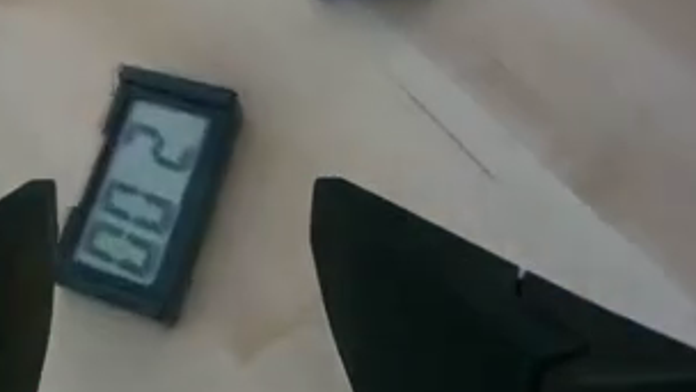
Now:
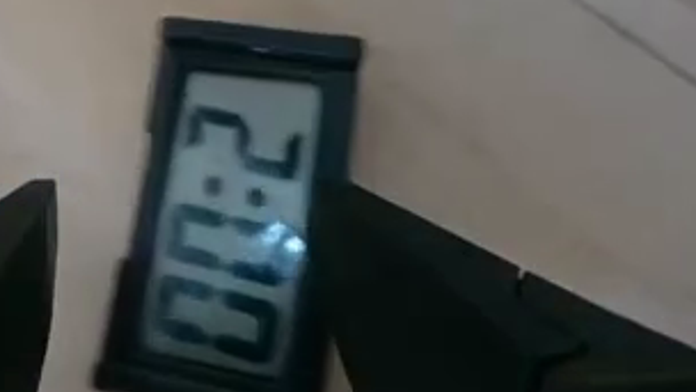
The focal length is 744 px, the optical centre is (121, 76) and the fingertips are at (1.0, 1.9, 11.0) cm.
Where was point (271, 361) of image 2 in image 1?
[146, 277]
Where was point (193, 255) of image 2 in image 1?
[115, 210]
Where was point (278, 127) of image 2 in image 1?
[180, 140]
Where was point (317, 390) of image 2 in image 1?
[178, 301]
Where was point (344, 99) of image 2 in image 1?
[222, 128]
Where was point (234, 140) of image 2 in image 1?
[152, 145]
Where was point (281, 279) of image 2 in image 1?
[163, 230]
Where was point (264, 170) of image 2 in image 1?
[166, 166]
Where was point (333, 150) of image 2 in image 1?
[208, 159]
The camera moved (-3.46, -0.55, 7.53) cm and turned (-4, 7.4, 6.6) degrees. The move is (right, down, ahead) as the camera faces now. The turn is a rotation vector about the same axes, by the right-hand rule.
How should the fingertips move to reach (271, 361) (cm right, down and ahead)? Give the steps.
Match in image 1: (146, 277)
Lens distortion: small
With the camera's turn undone = (146, 277) rotated by (4, -7.4, -6.6) degrees = (70, 224)
Shift in x = 70 - 271 = -201 px
Pixels from centre = 70 - 121 = -51 px
Depth = (focal length · move right - pixels from centre · move ahead) / shift = (744 · (-3.46) - (-51) · 7.53) / (-201) = (-2574.24 - (-384.03)) / (-201) = -2190.21 / (-201) = 10.9 cm
Right of the camera = (x - centre x) · depth / focal length = (271 - 121) · 10.9 / 744 = 2.2 cm
Down from the camera = (y - centre y) · depth / focal length = (361 - 76) · 10.9 / 744 = 4.2 cm
Offset = (right, down, depth) - fingertips = (2.2, 4.2, 10.9) - (1.0, 1.9, 11.0) = (1.2, 2.3, -0.1) cm
Would the fingertips close on that exact spot? no
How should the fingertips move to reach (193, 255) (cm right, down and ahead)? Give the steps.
Match in image 1: (115, 210)
Lens distortion: small
With the camera's turn undone = (115, 210) rotated by (4, -7.4, -6.6) degrees = (32, 163)
Shift in x = 32 - 193 = -161 px
Pixels from centre = 32 - 121 = -89 px
Depth = (focal length · move right - pixels from centre · move ahead) / shift = (744 · (-3.46) - (-89) · 7.53) / (-161) = (-2574.24 - (-670.17)) / (-161) = -1904.07 / (-161) = 11.8 cm
Right of the camera = (x - centre x) · depth / focal length = (193 - 121) · 11.8 / 744 = 1.1 cm
Down from the camera = (y - centre y) · depth / focal length = (255 - 76) · 11.8 / 744 = 2.8 cm
Offset = (right, down, depth) - fingertips = (1.1, 2.8, 11.8) - (1.0, 1.9, 11.0) = (0.1, 0.9, 0.8) cm
Would the fingertips close on that exact spot? maybe
